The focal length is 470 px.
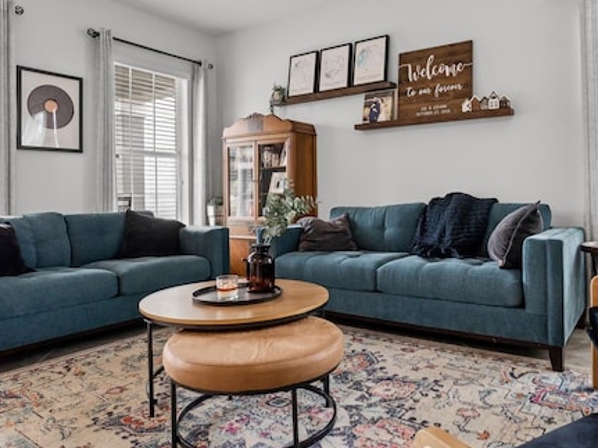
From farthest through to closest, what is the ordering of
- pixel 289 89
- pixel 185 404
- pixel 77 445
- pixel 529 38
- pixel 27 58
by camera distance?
pixel 289 89
pixel 27 58
pixel 529 38
pixel 185 404
pixel 77 445

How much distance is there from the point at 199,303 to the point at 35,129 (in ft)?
9.32

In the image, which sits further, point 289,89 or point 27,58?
point 289,89

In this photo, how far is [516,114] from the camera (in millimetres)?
3441

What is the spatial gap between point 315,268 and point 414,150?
4.68 ft

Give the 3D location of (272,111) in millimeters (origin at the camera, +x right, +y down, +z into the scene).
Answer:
(-263, -1183, 4971)

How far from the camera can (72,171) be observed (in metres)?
4.30

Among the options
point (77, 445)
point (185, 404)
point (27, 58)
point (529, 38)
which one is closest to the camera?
point (77, 445)

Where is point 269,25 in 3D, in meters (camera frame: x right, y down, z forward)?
(-0.30, -2.12, 5.03)

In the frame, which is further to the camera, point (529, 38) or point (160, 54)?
point (160, 54)

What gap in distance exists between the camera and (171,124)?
17.0ft

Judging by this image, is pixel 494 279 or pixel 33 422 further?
pixel 494 279

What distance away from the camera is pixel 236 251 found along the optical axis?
4614mm

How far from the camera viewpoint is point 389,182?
4.17 metres

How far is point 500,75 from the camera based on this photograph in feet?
11.5

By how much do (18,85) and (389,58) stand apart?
9.97 ft

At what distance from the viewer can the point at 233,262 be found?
182 inches

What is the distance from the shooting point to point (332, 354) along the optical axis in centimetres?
166

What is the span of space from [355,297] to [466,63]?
2.09m

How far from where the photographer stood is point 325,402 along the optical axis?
6.88 ft

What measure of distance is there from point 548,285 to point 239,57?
4.16 meters

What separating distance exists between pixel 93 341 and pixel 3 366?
1.69ft

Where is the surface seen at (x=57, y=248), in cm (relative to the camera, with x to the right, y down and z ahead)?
(-168, 17, 353)
